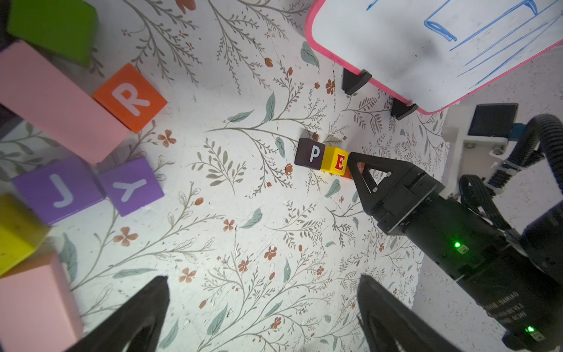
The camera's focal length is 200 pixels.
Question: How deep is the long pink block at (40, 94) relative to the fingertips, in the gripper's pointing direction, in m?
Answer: ~0.050 m

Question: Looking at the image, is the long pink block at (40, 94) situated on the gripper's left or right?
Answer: Left

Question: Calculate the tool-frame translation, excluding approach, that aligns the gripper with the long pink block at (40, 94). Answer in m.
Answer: Left 0.123 m and up 0.077 m

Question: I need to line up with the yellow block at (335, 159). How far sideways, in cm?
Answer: Right 8.2 cm

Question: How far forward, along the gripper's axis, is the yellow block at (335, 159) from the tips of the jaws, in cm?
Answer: ~15.9 cm

